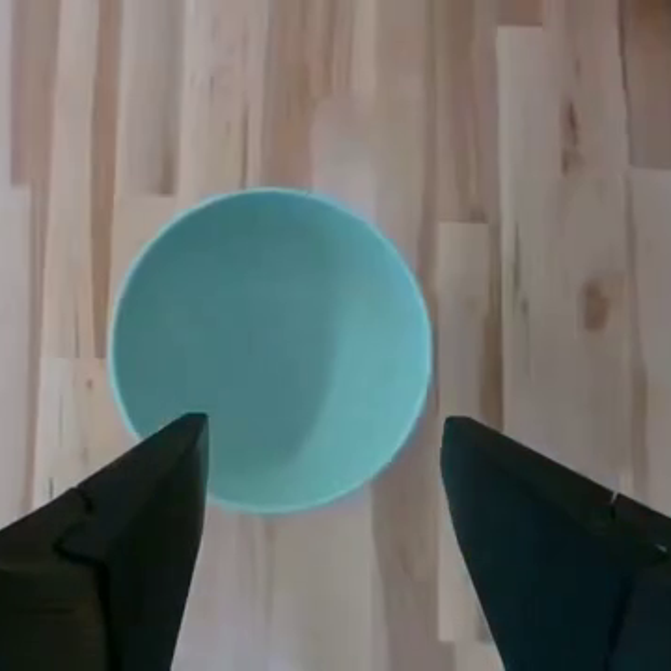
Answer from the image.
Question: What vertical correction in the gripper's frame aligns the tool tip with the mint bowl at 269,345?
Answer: down: 0.067 m

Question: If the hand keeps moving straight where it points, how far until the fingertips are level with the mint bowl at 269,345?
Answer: 0.233 m

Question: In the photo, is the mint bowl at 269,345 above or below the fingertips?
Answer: above

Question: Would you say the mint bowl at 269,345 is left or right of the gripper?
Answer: left

